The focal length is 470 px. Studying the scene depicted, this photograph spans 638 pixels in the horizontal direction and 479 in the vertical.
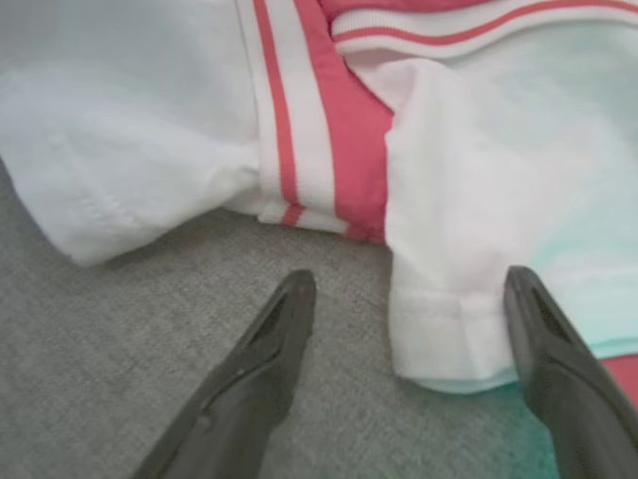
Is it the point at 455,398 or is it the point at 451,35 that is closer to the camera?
the point at 455,398

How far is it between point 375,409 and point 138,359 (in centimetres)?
5.9

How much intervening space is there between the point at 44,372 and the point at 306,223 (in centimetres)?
7.2

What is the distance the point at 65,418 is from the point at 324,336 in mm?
61

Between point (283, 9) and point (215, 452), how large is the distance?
121 millimetres

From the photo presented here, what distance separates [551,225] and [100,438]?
117 millimetres

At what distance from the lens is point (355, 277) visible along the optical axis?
0.406ft

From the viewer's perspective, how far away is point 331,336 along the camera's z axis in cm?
11.6

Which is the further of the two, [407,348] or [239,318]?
[239,318]

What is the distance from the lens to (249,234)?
135 millimetres

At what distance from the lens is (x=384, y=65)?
0.142 m

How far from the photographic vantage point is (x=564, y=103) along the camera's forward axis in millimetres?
122

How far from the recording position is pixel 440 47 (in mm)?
137

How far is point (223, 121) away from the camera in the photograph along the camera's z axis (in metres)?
0.125

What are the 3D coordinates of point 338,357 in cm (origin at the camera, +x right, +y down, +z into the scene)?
(0.5, 2.9, 11.4)

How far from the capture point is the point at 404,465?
0.099 metres

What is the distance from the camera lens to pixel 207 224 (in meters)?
0.138

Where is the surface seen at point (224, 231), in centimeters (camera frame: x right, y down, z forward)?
(-2.6, -0.2, 13.6)

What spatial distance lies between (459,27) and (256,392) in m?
0.118

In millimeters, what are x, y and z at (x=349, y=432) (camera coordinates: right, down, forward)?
(7, 43, 104)
